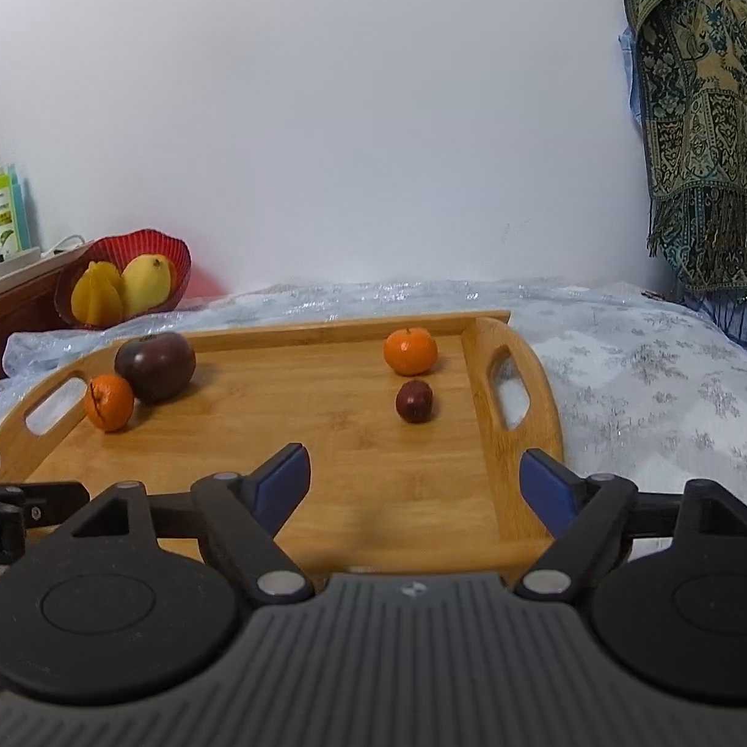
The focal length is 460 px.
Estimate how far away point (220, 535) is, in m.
0.07
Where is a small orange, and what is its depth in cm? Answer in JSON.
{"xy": [409, 348], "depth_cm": 30.8}
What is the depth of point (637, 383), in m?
0.30
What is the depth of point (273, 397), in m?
0.30
